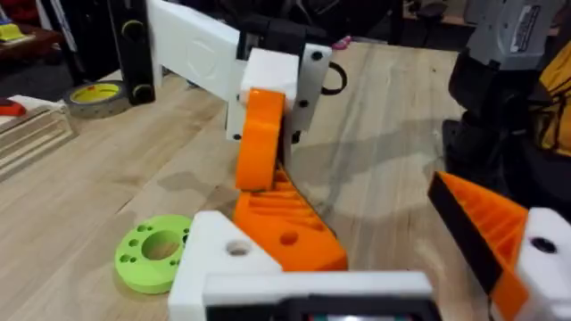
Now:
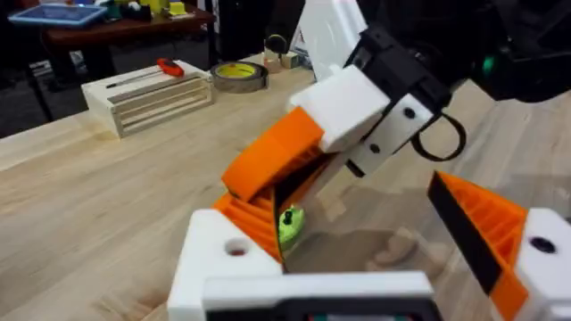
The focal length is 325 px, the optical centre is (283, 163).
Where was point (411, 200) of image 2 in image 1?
[308, 183]
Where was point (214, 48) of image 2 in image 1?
[76, 68]
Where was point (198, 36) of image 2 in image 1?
[53, 57]
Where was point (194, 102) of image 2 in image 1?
[51, 140]
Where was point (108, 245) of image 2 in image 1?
out of view
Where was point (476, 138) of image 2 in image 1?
[352, 108]
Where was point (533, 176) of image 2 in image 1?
[403, 132]
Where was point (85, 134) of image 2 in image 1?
out of view
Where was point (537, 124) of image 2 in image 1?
[396, 84]
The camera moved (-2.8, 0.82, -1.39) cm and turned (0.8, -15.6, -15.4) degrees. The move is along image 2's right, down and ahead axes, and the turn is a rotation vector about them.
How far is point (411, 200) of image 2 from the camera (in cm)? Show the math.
In image 1: (308, 183)
Lens distortion: small
Corrected for the turn = (308, 183) rotated by (-0.8, 15.6, 15.4) degrees = (393, 207)
Parallax in x = 393 - 411 = -18 px
Pixels from centre = 393 - 283 = 110 px
Depth = (focal length · move right - pixels from centre · move ahead) / parallax = (325 · (-2.8) - 110 · (-1.39)) / (-18) = (-910 - (-152.9)) / (-18) = -757.1 / (-18) = 42.1 cm
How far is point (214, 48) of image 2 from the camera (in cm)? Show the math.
In image 1: (76, 68)
Lens distortion: small
Corrected for the turn = (76, 68) rotated by (-0.8, 15.6, 15.4) degrees = (211, 48)
Parallax in x = 211 - 214 = -3 px, too small to triangulate
Estimated depth ≈ 277.7 cm
